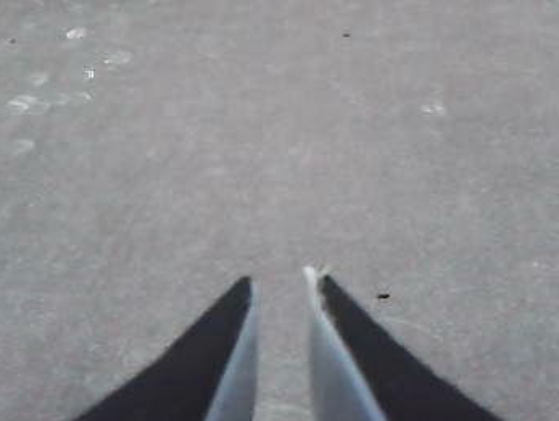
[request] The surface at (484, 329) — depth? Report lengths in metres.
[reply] 0.278 m.
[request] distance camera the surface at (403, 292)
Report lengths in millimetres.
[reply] 294 mm.
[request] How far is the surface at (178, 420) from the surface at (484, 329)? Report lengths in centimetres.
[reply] 21.6 cm.
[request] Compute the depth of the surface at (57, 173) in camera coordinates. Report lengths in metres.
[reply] 0.361 m.
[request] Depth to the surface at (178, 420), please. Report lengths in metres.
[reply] 0.082 m.
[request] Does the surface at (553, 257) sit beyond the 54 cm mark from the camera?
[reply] No.
